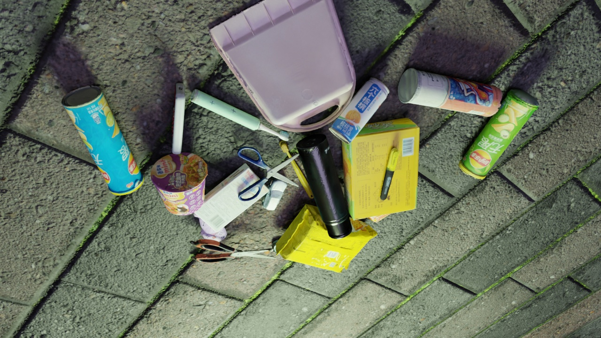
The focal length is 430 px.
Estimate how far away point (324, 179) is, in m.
0.94
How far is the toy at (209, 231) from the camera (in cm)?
103.2
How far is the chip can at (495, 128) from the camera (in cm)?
100.6
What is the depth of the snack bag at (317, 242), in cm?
110.8
